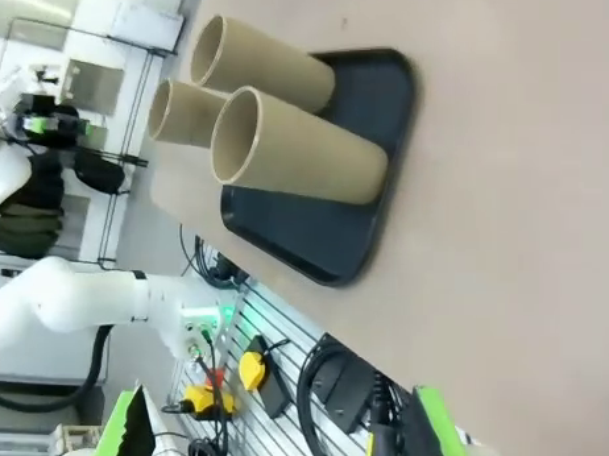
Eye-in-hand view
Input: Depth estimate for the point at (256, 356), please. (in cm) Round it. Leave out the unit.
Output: 83
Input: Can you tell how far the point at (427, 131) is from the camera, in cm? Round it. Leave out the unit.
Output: 44
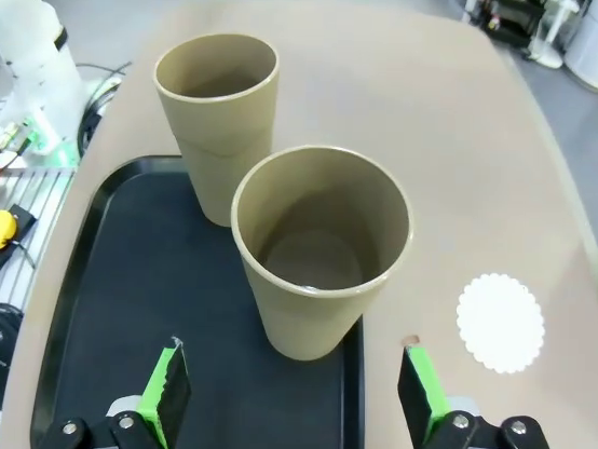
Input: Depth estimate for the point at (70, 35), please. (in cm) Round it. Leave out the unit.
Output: 219
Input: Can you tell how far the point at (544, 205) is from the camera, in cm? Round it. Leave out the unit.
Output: 40
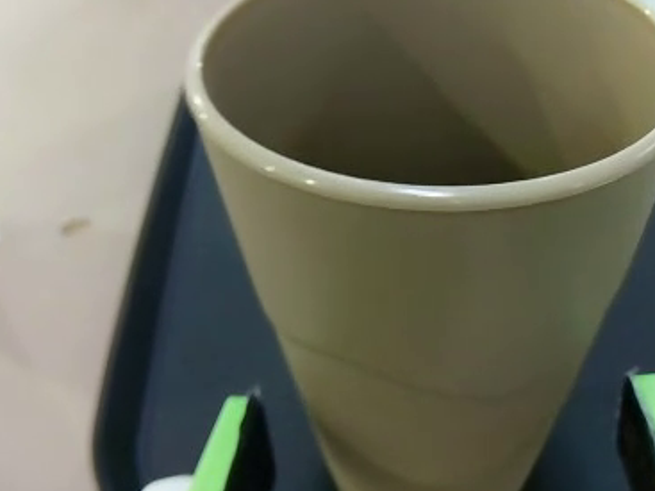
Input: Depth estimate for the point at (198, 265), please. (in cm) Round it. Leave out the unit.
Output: 29
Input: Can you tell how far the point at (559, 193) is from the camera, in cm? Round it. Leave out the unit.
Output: 7
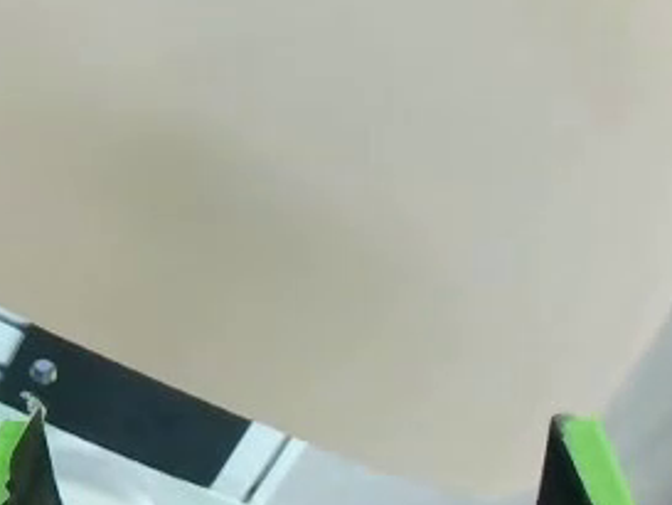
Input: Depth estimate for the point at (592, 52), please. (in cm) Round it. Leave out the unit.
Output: 38
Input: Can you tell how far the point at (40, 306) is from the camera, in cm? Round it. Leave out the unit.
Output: 35
